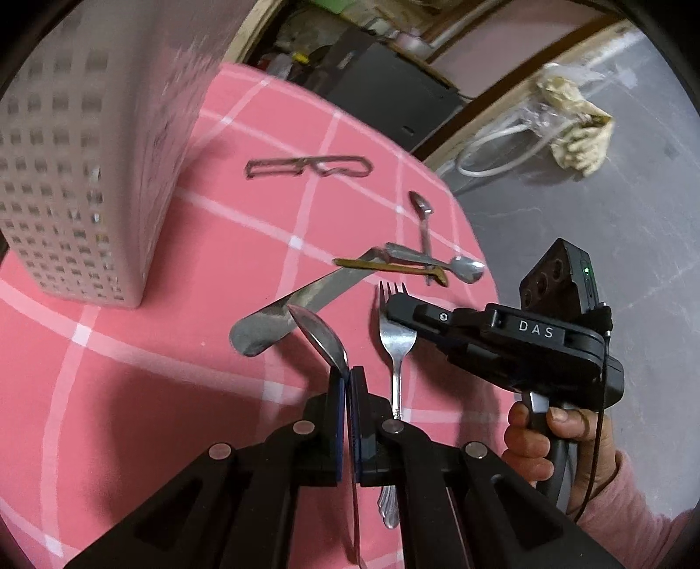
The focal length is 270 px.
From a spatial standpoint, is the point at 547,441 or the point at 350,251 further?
the point at 350,251

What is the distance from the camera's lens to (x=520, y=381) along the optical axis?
0.455 feet

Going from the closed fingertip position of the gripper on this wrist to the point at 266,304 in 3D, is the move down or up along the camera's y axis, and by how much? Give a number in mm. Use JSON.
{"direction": "up", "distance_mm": 35}

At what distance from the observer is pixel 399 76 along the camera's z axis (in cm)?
73.1

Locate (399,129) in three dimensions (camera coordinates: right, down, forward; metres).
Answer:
(0.228, -0.754, 0.970)

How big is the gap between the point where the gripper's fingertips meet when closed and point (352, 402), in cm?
2.9

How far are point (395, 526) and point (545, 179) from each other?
2.784 feet

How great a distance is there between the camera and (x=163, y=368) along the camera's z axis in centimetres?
9.8

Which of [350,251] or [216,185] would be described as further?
[350,251]

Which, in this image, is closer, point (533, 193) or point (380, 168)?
point (380, 168)

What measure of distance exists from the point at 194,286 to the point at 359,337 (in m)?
0.106

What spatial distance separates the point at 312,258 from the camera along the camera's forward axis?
18.2 cm

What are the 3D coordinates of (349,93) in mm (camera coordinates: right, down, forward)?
(12, -795, 791)

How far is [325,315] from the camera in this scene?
6.59 inches

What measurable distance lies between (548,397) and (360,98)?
1.096 metres

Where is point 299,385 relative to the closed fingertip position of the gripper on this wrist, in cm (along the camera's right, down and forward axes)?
(-2.4, 0.7, 0.4)

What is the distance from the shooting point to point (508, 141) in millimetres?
602

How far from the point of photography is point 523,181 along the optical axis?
618mm

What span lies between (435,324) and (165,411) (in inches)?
5.85

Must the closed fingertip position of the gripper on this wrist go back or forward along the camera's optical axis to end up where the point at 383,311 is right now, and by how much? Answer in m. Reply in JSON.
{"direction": "forward", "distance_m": 0.059}

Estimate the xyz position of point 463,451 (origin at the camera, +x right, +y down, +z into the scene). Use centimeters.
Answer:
(3.6, 4.5, 6.8)

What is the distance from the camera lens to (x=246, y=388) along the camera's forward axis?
118 millimetres

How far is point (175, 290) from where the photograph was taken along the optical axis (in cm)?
11.6

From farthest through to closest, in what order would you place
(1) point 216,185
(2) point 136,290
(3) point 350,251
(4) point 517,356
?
(3) point 350,251, (1) point 216,185, (4) point 517,356, (2) point 136,290

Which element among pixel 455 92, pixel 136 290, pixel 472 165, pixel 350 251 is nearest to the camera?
pixel 136 290

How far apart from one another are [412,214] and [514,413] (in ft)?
0.759

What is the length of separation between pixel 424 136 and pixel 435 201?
955 mm
